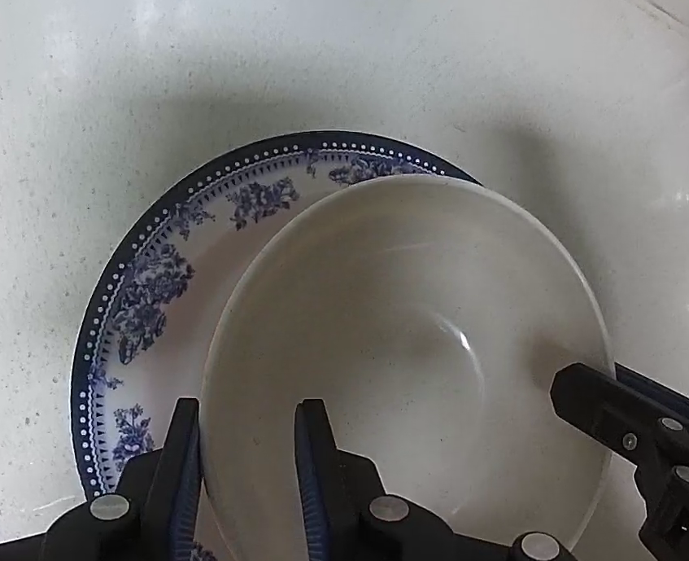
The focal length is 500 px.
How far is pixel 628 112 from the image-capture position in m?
0.34

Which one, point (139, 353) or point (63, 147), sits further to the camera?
point (63, 147)

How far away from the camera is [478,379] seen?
0.581 feet

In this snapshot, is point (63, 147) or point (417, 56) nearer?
point (63, 147)

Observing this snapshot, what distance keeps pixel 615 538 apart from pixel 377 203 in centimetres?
25.8

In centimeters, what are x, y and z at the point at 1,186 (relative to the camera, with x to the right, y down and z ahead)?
(-14.5, -4.2, 17.5)

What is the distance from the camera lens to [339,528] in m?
0.07

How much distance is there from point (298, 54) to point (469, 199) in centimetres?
14.7

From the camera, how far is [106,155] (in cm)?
19.5

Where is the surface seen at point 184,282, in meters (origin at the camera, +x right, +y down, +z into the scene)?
(-0.058, 0.001, 0.174)

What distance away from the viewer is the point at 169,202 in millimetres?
174

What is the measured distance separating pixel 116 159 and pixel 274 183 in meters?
0.07

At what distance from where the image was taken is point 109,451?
5.81 inches

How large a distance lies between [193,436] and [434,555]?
57 millimetres

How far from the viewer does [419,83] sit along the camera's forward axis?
0.27 metres

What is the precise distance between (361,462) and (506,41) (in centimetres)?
31.2

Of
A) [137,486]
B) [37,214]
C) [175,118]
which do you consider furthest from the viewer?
[175,118]

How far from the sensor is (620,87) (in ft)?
1.15

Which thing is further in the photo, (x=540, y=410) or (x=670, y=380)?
(x=670, y=380)

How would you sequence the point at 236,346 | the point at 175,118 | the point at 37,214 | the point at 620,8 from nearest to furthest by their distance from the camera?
the point at 236,346, the point at 37,214, the point at 175,118, the point at 620,8

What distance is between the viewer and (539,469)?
16.0cm

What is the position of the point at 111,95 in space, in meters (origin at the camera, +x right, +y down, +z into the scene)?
(-0.105, -0.087, 0.203)

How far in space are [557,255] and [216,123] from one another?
156mm
